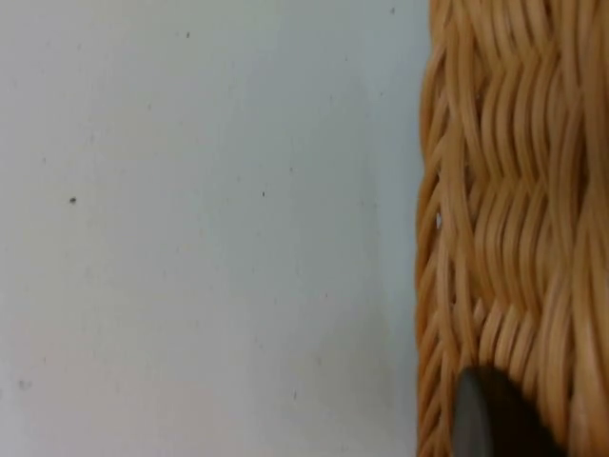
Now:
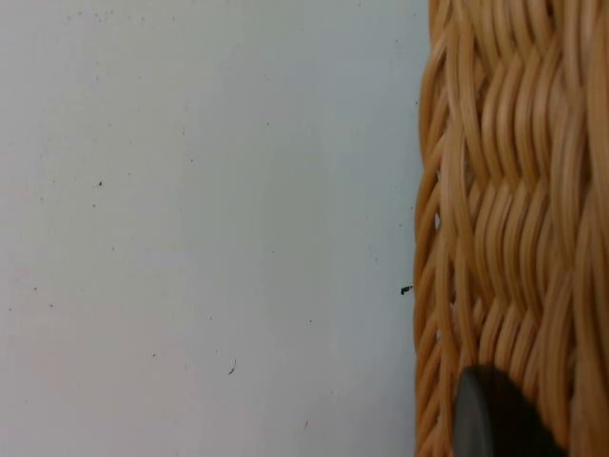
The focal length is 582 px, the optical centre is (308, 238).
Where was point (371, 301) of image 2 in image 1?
out of view
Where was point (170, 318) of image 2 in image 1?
out of view
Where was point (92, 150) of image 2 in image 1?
out of view
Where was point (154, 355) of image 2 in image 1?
out of view
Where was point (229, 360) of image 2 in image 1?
out of view
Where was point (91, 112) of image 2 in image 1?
out of view
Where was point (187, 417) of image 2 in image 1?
out of view
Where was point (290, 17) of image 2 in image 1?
[113, 373]
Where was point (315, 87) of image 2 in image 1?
[162, 440]
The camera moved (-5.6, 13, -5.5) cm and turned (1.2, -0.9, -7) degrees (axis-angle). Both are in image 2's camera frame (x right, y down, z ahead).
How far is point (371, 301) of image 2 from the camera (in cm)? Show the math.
Match in image 1: out of view, so can't triangulate
Estimated depth ≈ 27.6 cm
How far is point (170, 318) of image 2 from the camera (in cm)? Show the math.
Match in image 1: out of view, so can't triangulate
Estimated depth ≈ 22.1 cm
